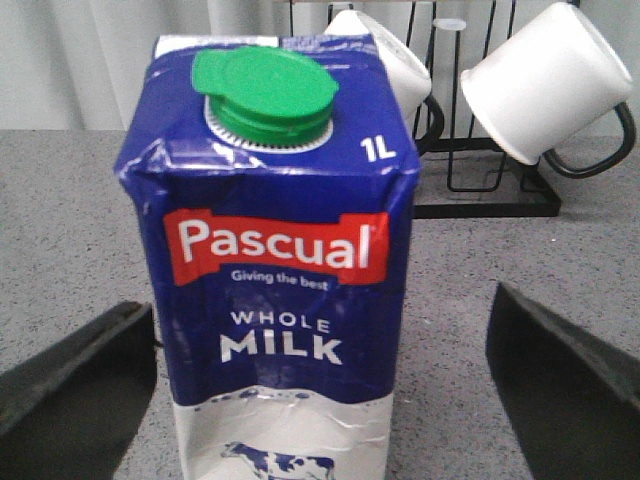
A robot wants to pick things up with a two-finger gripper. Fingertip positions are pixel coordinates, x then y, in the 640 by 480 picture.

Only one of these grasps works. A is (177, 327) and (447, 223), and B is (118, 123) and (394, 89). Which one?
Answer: B

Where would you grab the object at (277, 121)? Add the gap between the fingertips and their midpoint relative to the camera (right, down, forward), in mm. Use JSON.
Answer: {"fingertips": [[146, 104], [379, 108]], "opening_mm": 56, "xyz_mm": [-13, -27, 120]}

